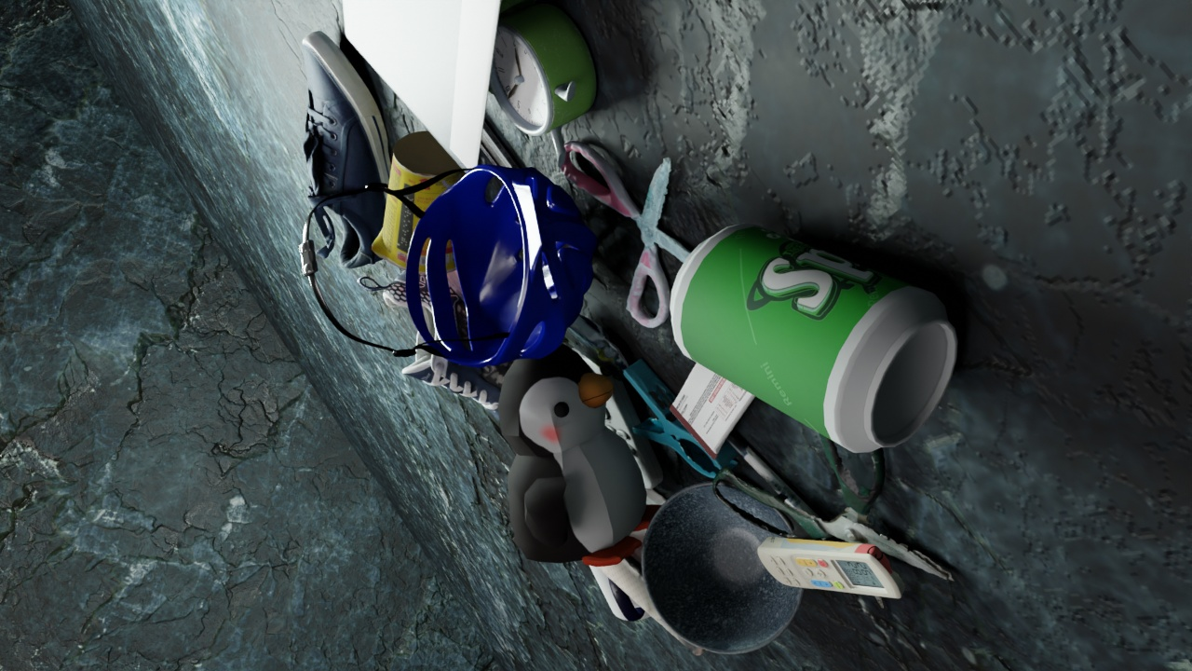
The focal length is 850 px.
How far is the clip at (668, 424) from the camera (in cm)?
71.6
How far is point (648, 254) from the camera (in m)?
0.621
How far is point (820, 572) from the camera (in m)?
0.595
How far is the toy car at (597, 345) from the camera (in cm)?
76.4
